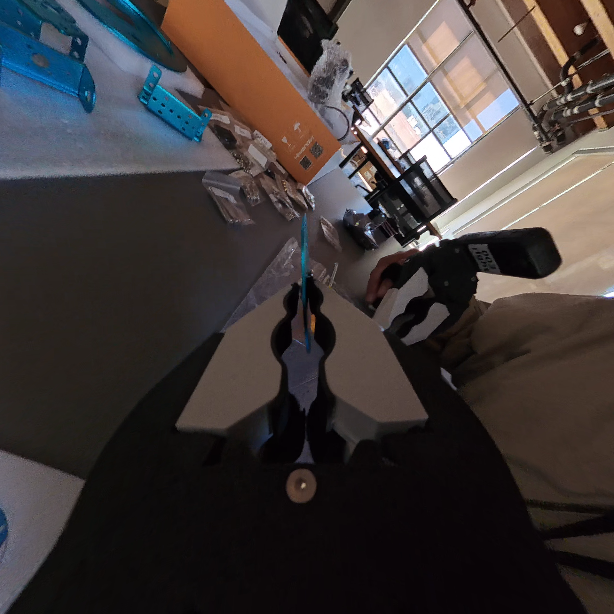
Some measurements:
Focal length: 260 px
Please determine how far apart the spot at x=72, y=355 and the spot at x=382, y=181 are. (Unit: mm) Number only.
2576
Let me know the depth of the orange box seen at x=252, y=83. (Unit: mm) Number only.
364
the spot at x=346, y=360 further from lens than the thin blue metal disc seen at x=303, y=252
No.
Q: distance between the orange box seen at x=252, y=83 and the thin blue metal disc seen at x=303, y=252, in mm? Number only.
389
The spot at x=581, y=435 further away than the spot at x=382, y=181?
No.
